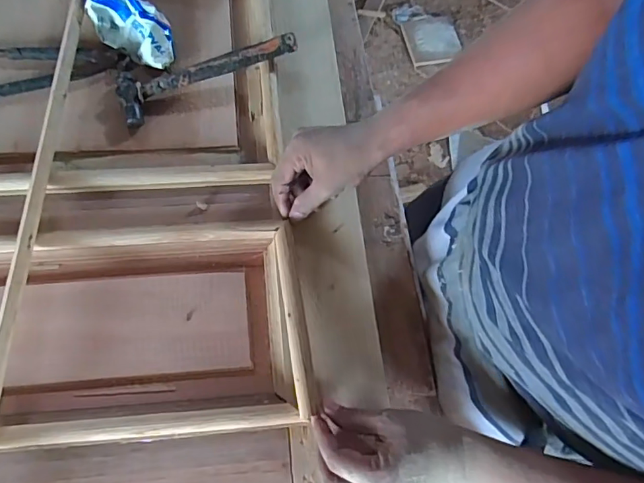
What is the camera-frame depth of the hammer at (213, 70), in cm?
62.3
